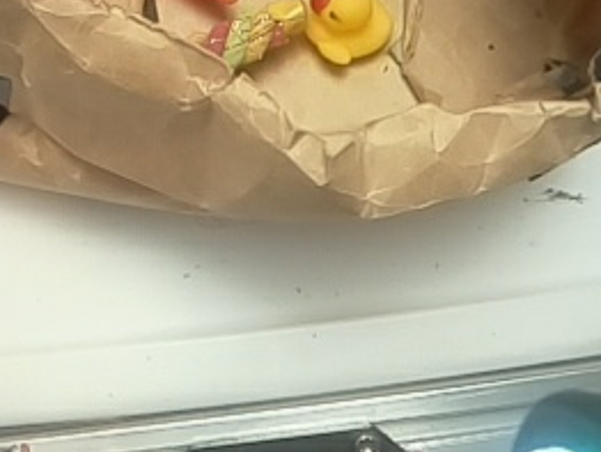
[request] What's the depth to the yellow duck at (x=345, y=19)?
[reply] Roughly 28.1 centimeters
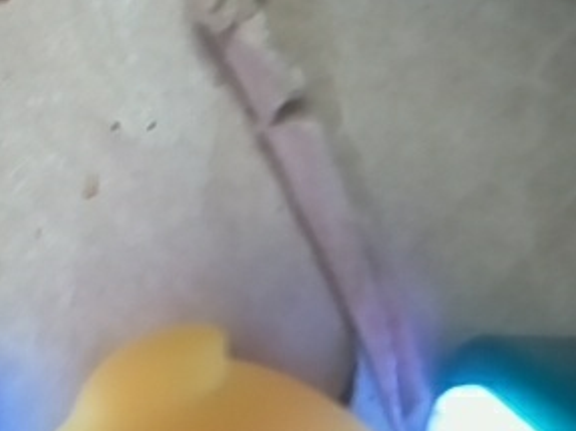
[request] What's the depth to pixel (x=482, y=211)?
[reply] Roughly 7.0 centimeters
